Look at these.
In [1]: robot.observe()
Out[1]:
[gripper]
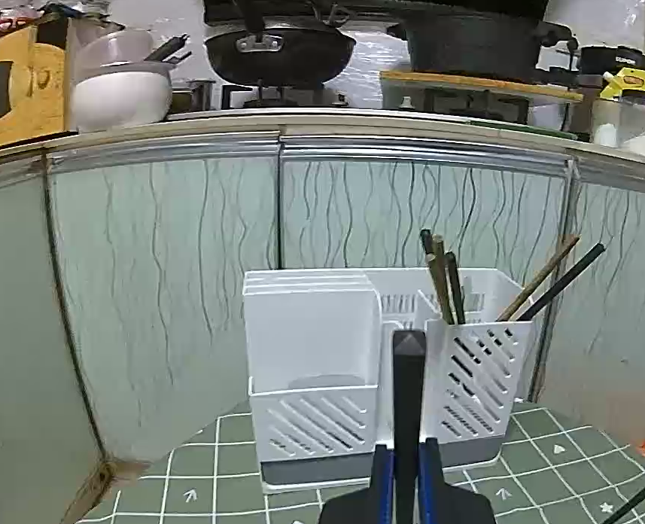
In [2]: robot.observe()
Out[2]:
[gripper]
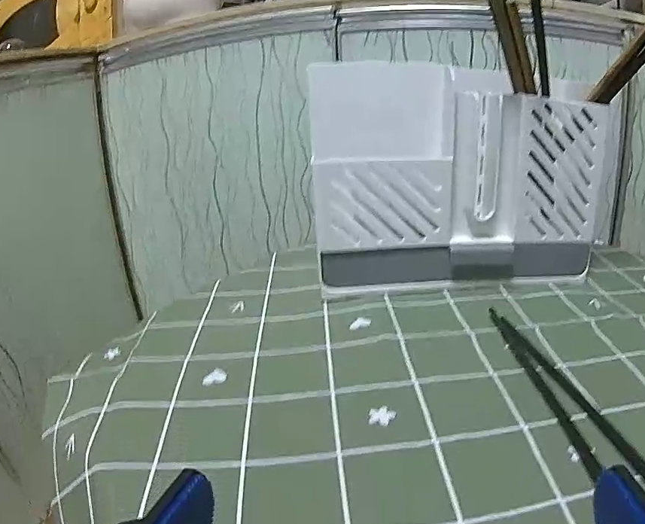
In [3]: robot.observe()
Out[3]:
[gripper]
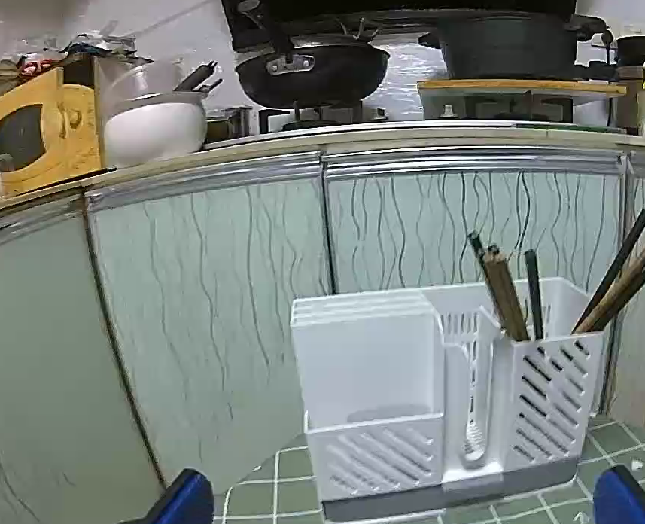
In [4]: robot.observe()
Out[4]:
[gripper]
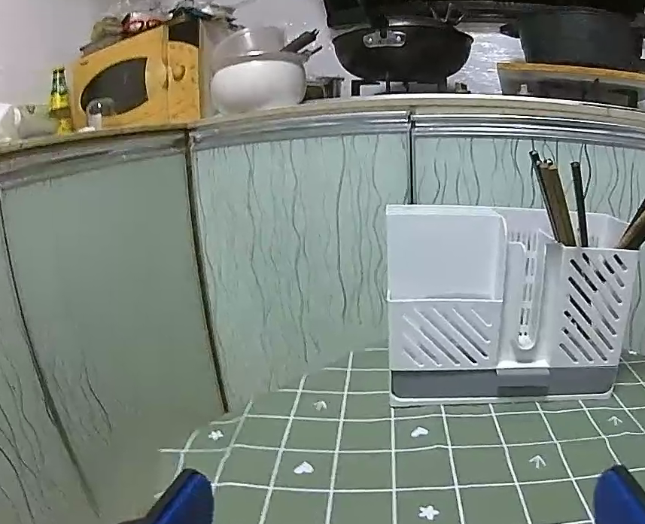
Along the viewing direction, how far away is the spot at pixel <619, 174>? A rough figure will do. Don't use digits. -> sixty-three centimetres
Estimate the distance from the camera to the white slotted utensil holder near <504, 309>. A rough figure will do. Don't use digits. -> forty centimetres
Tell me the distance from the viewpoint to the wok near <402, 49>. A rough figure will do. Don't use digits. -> ninety centimetres
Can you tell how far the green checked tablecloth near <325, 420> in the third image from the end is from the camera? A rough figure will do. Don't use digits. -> twenty-four centimetres
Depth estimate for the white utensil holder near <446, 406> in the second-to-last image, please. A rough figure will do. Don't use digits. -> thirty-two centimetres
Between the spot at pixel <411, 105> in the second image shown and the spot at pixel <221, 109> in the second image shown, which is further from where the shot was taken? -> the spot at pixel <221, 109> in the second image shown
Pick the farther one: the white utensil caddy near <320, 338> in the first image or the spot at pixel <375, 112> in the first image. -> the spot at pixel <375, 112> in the first image
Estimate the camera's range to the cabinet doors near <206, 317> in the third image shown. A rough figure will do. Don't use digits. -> seventy-eight centimetres
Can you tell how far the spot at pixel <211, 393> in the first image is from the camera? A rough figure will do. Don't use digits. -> eighty-three centimetres
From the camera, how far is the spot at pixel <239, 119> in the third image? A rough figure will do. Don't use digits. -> one hundred eleven centimetres
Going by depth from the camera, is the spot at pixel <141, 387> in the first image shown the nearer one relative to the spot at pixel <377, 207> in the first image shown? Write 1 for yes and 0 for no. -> 0
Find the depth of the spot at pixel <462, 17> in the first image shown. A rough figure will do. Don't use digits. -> eighty centimetres
